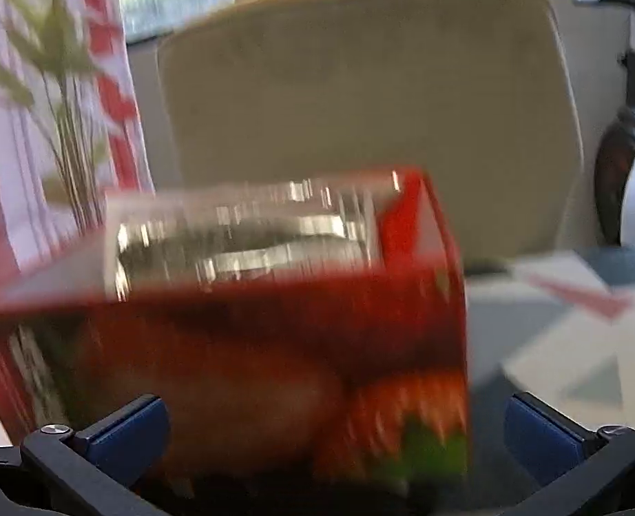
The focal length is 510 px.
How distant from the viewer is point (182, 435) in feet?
0.887

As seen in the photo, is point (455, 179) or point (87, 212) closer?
point (455, 179)

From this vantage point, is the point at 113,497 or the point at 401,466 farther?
the point at 401,466

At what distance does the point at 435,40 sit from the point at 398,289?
307mm

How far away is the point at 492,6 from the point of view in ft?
1.347

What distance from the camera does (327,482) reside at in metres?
0.268

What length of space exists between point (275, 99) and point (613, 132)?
133.4cm

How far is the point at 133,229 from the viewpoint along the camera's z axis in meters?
0.440

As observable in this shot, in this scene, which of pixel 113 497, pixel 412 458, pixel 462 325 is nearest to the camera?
pixel 113 497

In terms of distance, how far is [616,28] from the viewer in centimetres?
146.8

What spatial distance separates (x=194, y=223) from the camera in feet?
1.434

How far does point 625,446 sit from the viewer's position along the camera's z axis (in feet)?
0.250

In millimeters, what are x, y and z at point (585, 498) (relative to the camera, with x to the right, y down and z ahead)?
(40, 36, 63)

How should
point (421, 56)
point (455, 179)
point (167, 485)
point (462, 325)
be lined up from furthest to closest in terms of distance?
point (455, 179)
point (421, 56)
point (167, 485)
point (462, 325)

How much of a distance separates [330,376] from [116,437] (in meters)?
0.152

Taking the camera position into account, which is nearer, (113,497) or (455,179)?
(113,497)

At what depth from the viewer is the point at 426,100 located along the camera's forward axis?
0.469 m

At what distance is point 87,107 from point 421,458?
820 millimetres

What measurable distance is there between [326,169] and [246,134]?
0.294ft

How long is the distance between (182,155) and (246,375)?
0.392 metres

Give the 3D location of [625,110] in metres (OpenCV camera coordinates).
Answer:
(0.909, -0.448, 1.291)

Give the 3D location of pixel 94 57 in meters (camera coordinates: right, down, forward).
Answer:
(-0.410, -0.369, 0.832)

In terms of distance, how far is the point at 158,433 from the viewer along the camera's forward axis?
0.120 meters
